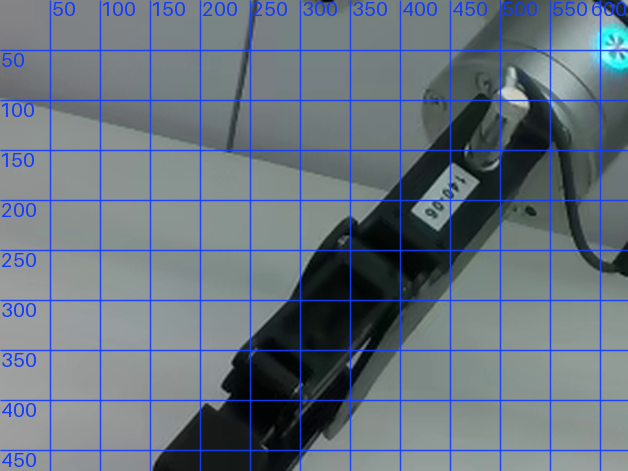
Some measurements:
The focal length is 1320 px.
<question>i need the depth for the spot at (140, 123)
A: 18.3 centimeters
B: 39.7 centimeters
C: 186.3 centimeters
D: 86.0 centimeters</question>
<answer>D: 86.0 centimeters</answer>
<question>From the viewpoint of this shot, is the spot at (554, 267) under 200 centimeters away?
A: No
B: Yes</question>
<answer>B: Yes</answer>
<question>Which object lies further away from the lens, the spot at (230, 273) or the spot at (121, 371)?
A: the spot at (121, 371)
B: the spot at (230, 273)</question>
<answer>B: the spot at (230, 273)</answer>
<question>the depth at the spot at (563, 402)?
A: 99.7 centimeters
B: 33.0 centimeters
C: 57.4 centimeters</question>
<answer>C: 57.4 centimeters</answer>
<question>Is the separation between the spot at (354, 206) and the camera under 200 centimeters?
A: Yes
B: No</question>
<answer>A: Yes</answer>
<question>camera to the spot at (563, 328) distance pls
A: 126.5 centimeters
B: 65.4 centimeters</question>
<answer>B: 65.4 centimeters</answer>
